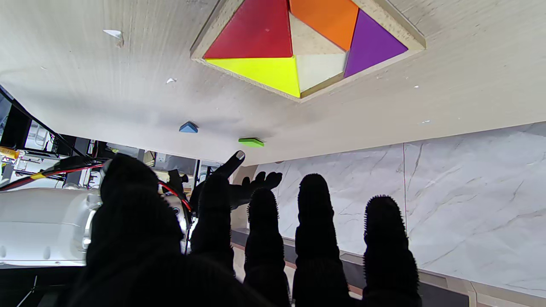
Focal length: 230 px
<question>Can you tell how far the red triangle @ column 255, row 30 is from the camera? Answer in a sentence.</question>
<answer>The distance between the lens and the red triangle @ column 255, row 30 is 196 mm.</answer>
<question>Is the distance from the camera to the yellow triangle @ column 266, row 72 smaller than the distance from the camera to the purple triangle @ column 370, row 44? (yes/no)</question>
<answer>No.</answer>
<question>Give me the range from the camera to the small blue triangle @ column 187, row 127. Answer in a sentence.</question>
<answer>The small blue triangle @ column 187, row 127 has a depth from the camera of 523 mm.</answer>
